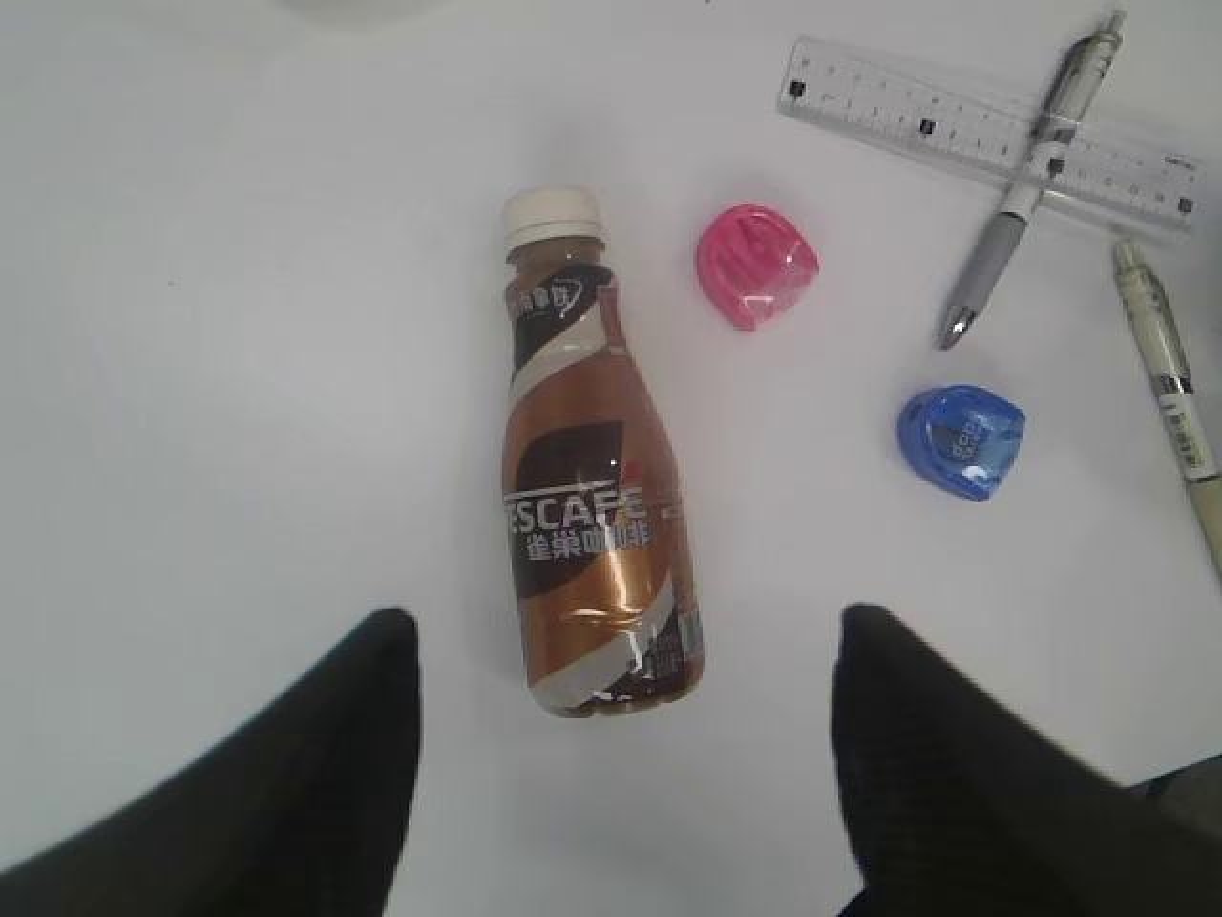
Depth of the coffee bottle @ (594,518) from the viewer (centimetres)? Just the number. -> 27.8
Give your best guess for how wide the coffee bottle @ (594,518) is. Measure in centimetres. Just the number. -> 5.3
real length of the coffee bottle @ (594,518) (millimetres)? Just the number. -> 162
